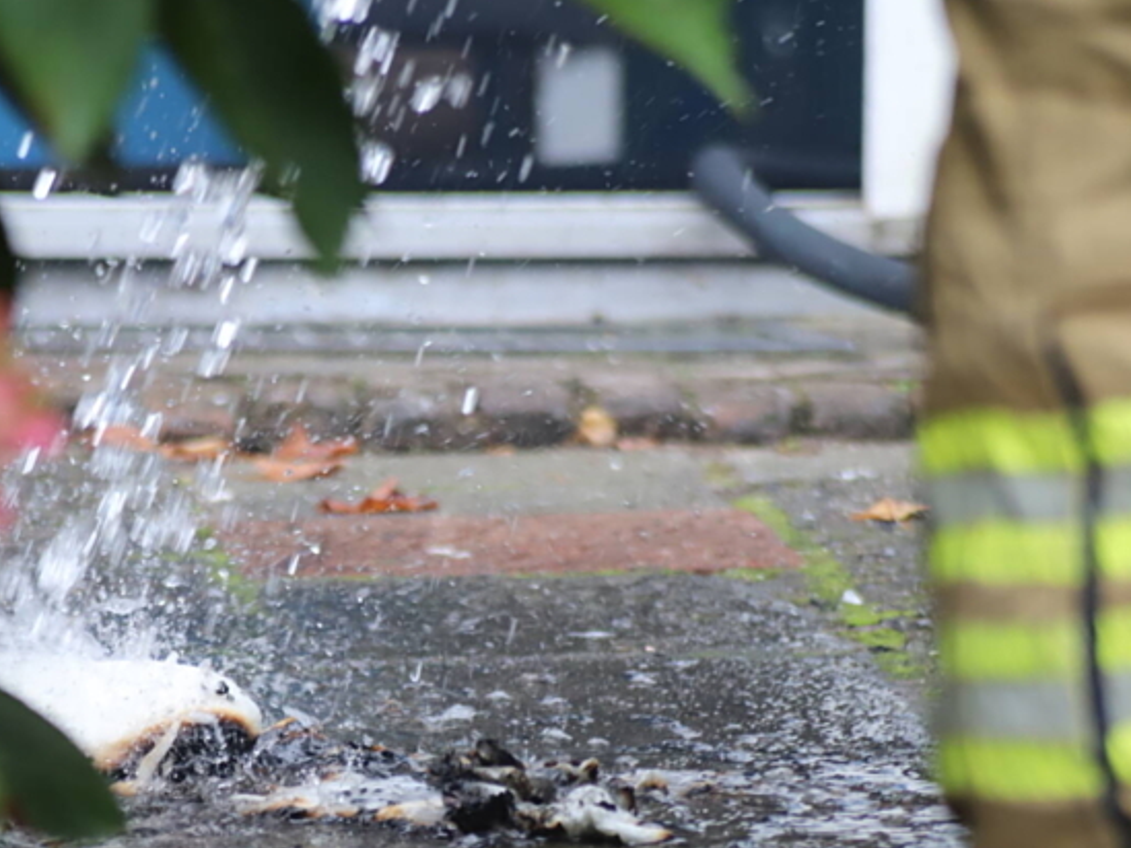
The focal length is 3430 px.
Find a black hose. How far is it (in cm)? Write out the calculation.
Position in the image: (798, 235)
Edge pixels: (691, 169), (915, 311)
Apparent size = sqrt((915 - 691)^2 + (311 - 169)^2) = 265 px
Real size ≈ 27.7 cm
Depth = focal length * real size / apparent size = 3430 * 27.7 / 265 = 358.5 cm
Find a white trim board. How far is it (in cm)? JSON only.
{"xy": [398, 227], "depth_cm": 392.4}
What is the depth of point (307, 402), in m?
3.430
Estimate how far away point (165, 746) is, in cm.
234.2
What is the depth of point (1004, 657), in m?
1.704
